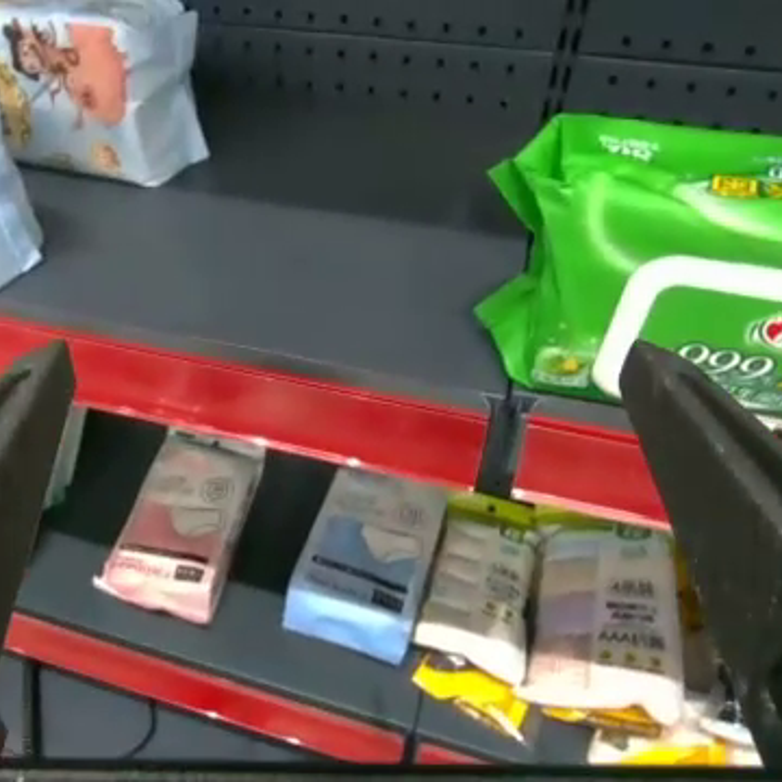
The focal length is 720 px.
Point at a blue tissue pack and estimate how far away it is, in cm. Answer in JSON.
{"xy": [357, 589], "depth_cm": 66.6}
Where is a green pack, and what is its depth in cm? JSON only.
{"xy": [772, 253], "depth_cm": 23.7}
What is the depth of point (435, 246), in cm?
41.0
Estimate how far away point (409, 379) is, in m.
0.326
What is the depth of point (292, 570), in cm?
73.0
